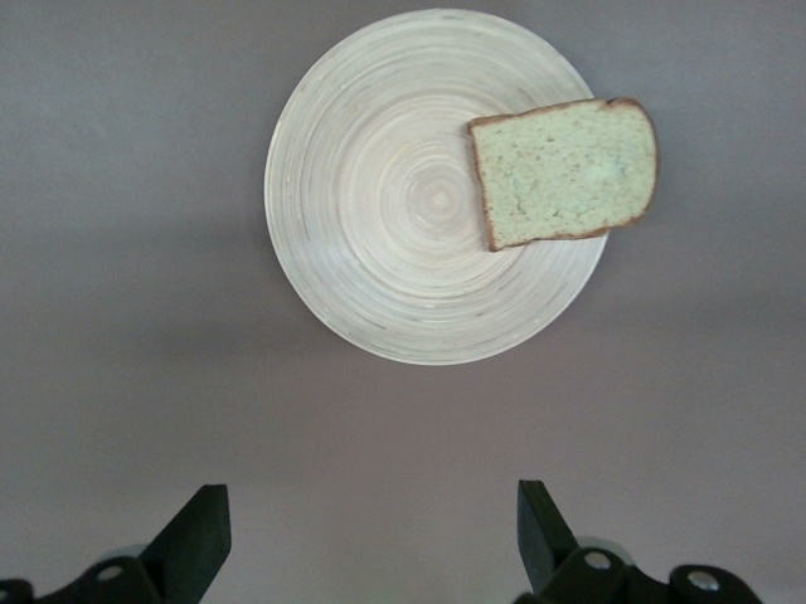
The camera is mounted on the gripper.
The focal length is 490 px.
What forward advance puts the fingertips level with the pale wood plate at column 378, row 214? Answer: 30.2 cm
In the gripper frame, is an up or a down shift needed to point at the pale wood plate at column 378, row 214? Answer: up
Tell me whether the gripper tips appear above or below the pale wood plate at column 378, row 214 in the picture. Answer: below
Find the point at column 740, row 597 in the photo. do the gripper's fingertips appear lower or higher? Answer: higher
